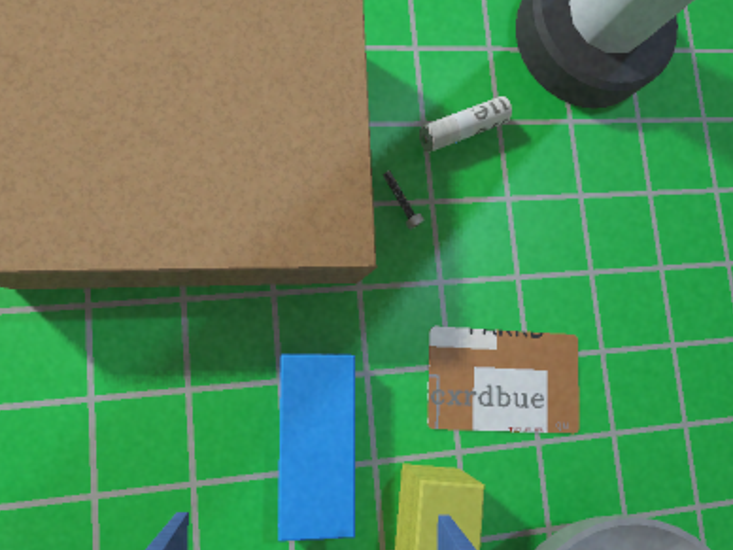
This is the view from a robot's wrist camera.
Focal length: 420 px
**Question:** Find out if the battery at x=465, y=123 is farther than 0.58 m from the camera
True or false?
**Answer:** false

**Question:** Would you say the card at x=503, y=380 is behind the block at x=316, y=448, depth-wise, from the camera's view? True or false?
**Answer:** true

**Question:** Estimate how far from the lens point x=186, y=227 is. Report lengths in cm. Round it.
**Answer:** 17 cm

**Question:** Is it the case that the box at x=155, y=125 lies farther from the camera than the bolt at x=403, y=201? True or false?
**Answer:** false

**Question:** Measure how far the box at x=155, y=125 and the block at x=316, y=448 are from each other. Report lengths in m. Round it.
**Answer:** 0.16 m

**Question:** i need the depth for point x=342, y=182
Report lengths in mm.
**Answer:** 185 mm

